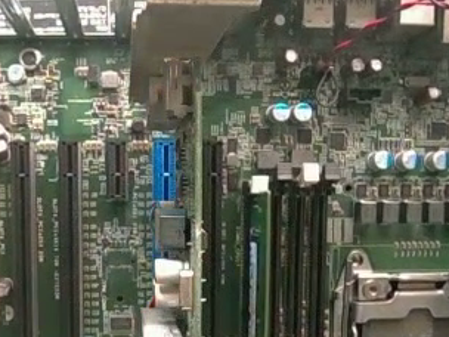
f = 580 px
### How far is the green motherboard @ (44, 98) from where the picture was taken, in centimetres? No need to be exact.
About 25 centimetres.

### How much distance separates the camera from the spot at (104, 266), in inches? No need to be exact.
About 10 inches.

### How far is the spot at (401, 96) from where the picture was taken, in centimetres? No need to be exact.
About 28 centimetres.

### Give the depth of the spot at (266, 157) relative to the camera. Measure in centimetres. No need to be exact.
About 26 centimetres.

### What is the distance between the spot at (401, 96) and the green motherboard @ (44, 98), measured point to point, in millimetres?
About 158 millimetres.

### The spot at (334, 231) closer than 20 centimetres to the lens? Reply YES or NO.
NO.

